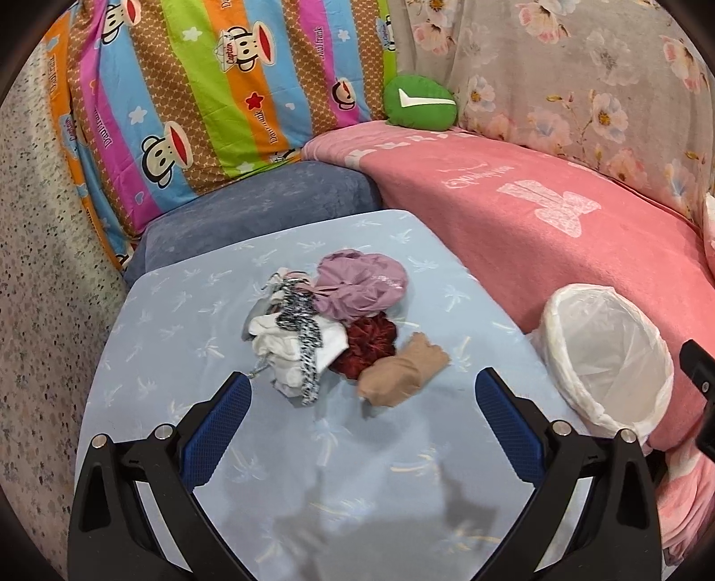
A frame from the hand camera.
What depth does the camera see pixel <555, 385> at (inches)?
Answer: The depth is 9.4 in.
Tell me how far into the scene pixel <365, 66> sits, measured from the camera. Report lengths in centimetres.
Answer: Approximately 88.6 cm.
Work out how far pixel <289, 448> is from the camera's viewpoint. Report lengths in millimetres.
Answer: 228 mm or so.
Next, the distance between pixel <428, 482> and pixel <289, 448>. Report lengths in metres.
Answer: That's roughly 0.133 m.
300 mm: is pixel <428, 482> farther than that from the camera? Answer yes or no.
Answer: no
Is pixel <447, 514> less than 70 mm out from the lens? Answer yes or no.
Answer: no
